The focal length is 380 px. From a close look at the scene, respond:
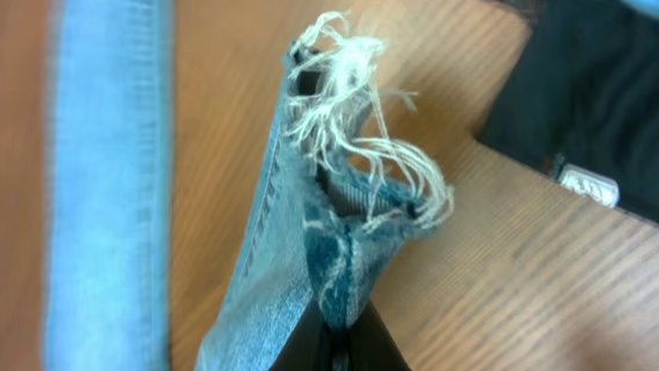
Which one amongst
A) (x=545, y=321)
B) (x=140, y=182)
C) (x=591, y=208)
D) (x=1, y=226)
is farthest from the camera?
(x=1, y=226)

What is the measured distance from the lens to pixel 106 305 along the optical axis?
47.0cm

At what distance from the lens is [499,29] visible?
0.820 ft

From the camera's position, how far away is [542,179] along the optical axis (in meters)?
0.264

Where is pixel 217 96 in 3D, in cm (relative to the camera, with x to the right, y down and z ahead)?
(-10.1, -8.1, 34.1)

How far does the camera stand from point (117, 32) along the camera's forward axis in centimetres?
36.2

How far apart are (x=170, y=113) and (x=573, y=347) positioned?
398 millimetres

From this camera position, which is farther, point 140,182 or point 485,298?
point 140,182

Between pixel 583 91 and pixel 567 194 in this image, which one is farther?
pixel 567 194

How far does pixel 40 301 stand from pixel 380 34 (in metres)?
0.557

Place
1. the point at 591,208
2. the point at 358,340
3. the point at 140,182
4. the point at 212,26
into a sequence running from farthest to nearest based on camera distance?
the point at 140,182
the point at 212,26
the point at 591,208
the point at 358,340

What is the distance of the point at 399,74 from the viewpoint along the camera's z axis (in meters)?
0.280

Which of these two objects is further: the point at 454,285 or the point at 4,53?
the point at 4,53

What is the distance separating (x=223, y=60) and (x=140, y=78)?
3.81 inches

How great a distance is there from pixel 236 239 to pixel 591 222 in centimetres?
30.0

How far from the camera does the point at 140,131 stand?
382 mm

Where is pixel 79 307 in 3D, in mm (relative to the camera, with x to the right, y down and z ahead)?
(-317, 155, 490)

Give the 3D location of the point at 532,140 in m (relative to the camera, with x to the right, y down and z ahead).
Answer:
(0.141, -0.031, 0.257)

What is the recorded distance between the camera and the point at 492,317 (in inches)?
11.93

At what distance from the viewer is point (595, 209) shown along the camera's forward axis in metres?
0.257

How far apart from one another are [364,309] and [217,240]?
326mm

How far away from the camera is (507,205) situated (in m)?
0.277

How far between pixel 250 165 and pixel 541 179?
23.9cm
